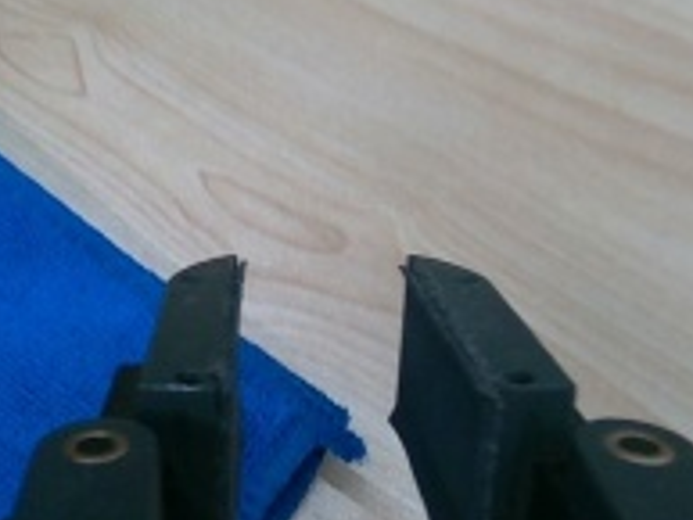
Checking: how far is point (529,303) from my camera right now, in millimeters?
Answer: about 166 mm
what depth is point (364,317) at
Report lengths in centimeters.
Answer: about 16.2 cm
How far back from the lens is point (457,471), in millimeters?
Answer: about 83 mm
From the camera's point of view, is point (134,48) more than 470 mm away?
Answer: no
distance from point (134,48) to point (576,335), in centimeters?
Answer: about 12.3 cm
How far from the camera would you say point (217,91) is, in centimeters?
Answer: about 18.6 cm
